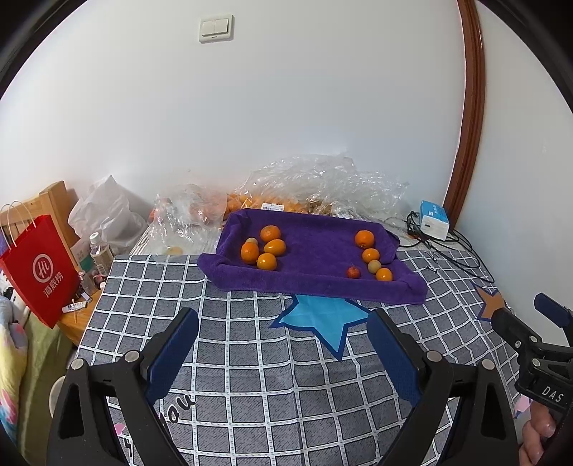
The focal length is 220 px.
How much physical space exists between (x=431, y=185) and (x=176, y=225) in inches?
30.72

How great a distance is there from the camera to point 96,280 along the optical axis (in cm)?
51.9

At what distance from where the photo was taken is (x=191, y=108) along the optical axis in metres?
0.468

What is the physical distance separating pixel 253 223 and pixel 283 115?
0.978ft

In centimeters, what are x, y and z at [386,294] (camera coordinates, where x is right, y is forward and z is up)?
(17.5, 33.7, -7.8)

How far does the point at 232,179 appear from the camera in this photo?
595 millimetres

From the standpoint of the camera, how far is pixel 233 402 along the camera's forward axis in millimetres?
204

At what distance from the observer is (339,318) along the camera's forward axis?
1.047 ft

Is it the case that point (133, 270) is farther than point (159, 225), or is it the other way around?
point (159, 225)

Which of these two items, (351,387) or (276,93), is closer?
(351,387)

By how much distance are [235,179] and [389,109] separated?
496mm

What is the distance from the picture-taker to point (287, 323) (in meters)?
0.306

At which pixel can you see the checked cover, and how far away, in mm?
(251, 358), 257 mm

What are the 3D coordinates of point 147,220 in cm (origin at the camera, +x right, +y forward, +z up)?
(-46.4, 64.7, 9.7)

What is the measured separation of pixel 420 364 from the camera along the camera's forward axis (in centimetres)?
6.1

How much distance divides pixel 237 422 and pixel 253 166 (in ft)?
1.890

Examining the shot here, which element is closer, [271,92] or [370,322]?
[370,322]

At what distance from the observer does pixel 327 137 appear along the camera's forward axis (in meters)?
0.536
